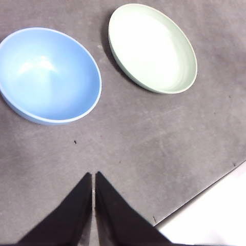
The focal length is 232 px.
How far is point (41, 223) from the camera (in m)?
0.077
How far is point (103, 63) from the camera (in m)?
0.408
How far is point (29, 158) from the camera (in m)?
0.297
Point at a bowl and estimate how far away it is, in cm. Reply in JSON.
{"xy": [47, 76], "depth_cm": 34.1}
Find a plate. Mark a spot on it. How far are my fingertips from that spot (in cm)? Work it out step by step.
Where the fingertips would meet: at (95, 179), depth ≈ 12.3 cm
Plate: at (152, 47), depth ≈ 47.3 cm
Forward = object depth - fingertip depth = 47.3 - 12.3 = 35.0 cm
Right of the fingertips ≈ 11.6 cm
Down from the fingertips ≈ -18.4 cm
Straight-line distance = √(forward² + right² + down²) = √(35.0² + 11.6² + (-18.4)²) = 41.2 cm
